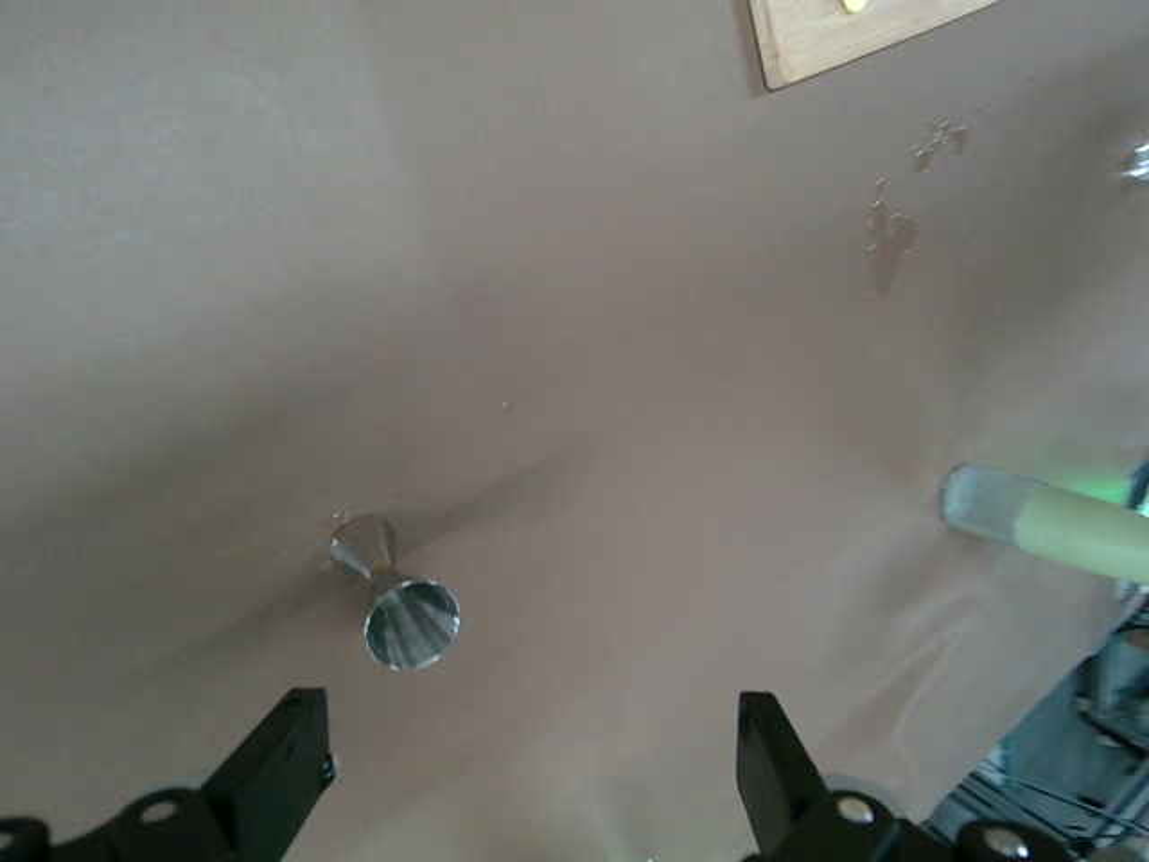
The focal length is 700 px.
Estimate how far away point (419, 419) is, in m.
0.44
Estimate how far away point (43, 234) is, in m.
0.33
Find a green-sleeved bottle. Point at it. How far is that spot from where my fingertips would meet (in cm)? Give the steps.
Where the fingertips would meet: at (536, 701), depth ≈ 16.4 cm
Green-sleeved bottle: at (1061, 521), depth ≈ 64.7 cm
Ahead = object depth − fingertip depth = 64.7 − 16.4 = 48.3 cm
Right of the fingertips ≈ 46.2 cm
Down from the fingertips ≈ 1.6 cm
Straight-line distance = √(ahead² + right² + down²) = √(48.3² + 46.2² + 1.6²) = 66.9 cm
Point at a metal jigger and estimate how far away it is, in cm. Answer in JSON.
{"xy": [397, 604], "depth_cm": 35.0}
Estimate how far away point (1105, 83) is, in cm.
71.6
